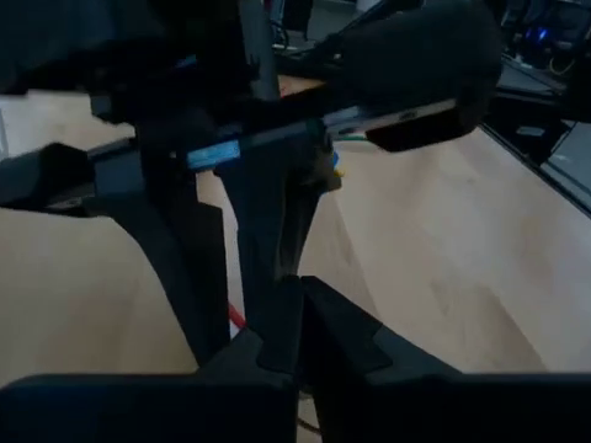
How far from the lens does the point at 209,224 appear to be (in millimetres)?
155

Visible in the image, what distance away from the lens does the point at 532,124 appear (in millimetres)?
629

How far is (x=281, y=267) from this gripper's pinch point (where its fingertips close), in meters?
0.02

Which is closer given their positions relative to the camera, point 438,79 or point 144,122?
point 438,79

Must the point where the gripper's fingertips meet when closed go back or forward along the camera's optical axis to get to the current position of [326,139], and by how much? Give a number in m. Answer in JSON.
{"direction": "forward", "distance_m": 0.021}

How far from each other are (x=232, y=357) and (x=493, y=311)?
0.717ft

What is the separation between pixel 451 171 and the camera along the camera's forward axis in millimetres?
400

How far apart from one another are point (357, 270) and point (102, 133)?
239 mm

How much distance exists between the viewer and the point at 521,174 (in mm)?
427

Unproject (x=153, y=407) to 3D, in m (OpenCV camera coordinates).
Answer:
(-0.013, 0.016, 0.034)

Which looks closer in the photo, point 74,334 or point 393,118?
point 393,118

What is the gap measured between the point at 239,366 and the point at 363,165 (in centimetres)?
32.9

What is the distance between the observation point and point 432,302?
0.24 metres

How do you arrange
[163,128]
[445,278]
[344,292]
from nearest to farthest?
[163,128] → [344,292] → [445,278]

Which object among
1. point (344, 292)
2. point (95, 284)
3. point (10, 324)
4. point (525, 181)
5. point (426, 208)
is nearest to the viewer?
point (10, 324)

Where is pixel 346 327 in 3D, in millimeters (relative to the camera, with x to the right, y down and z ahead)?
(9, 20, 75)

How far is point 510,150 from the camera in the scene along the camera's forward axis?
1.594 feet

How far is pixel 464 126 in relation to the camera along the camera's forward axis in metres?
0.14

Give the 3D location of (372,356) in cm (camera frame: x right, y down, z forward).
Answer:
(1.2, 2.1, 6.4)

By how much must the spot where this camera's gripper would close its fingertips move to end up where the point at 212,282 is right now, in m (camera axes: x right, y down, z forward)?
(-0.032, 0.002, 0.032)

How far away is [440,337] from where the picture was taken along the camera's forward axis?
0.699 feet

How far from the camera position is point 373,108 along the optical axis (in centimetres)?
12.1

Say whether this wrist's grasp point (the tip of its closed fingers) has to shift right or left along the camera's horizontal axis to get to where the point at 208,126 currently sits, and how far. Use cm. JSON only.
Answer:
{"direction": "left", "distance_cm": 3.1}

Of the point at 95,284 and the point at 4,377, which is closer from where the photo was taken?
the point at 4,377

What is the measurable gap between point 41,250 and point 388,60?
0.641 ft

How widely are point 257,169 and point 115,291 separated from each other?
0.12 metres

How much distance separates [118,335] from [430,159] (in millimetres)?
342
